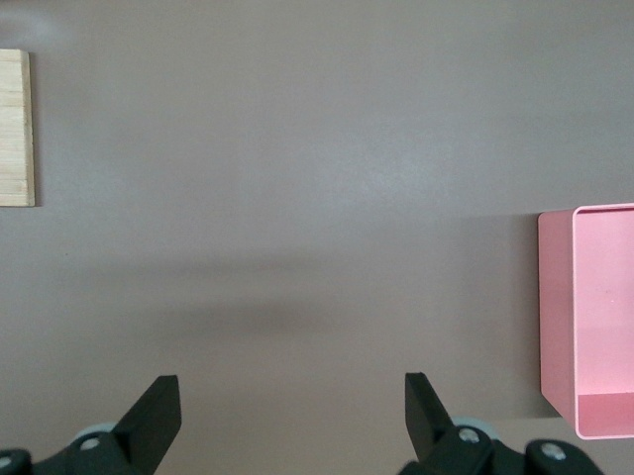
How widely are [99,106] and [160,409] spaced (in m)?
0.614

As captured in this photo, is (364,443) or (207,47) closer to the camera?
(207,47)

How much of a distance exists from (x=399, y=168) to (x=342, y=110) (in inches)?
5.00

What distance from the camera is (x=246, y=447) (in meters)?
0.635

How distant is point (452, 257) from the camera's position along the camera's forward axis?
1.986 feet

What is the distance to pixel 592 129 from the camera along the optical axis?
1.923ft

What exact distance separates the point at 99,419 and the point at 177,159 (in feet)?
1.484

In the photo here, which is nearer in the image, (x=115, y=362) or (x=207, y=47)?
(x=207, y=47)

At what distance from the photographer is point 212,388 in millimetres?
629

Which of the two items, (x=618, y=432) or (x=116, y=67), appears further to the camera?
(x=116, y=67)

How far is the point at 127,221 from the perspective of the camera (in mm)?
613

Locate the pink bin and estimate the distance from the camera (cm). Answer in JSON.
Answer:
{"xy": [593, 318], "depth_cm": 60.3}

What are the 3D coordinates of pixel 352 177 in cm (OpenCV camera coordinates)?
(5.1, -9.6, 60.0)

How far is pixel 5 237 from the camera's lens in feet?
2.029

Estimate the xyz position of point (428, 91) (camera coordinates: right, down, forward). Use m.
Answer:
(0.168, -0.228, 0.588)

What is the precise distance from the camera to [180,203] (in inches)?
23.96

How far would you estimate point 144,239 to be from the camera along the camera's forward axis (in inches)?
24.18

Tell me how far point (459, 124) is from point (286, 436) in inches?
22.65
